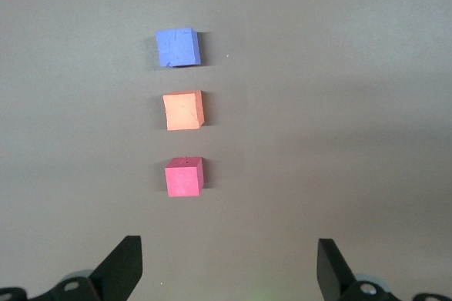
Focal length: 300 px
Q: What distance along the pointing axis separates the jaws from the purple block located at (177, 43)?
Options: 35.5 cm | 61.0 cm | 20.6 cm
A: 35.5 cm
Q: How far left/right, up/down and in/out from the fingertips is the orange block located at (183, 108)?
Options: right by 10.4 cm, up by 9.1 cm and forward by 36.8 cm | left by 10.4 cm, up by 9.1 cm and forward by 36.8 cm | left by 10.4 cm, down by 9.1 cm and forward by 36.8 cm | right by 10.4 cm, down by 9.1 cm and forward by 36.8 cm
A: left by 10.4 cm, up by 9.1 cm and forward by 36.8 cm
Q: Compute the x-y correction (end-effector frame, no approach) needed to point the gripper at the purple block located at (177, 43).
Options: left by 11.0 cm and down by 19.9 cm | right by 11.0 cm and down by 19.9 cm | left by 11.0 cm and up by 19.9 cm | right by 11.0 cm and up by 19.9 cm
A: left by 11.0 cm and up by 19.9 cm
